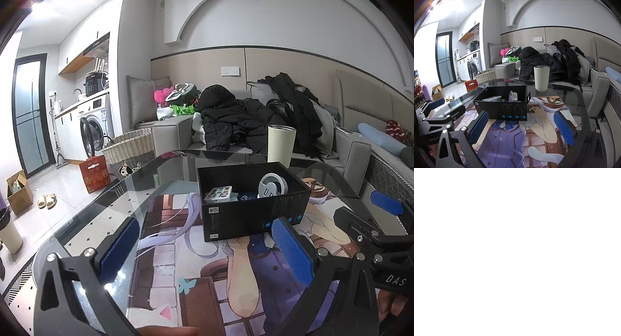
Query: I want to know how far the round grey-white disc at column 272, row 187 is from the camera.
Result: 25.0 cm.
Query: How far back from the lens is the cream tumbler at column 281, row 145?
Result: 39.9 cm.
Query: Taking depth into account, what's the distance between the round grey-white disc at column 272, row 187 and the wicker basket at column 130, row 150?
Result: 103.3 cm.
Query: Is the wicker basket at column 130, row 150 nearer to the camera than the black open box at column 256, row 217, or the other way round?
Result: The black open box.
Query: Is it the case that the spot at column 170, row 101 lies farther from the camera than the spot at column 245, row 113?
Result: Yes.
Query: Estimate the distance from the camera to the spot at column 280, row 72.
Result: 112.0 cm.
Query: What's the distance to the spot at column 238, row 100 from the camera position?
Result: 113.1 cm.
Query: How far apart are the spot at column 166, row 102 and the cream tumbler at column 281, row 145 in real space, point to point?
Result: 111.8 cm.
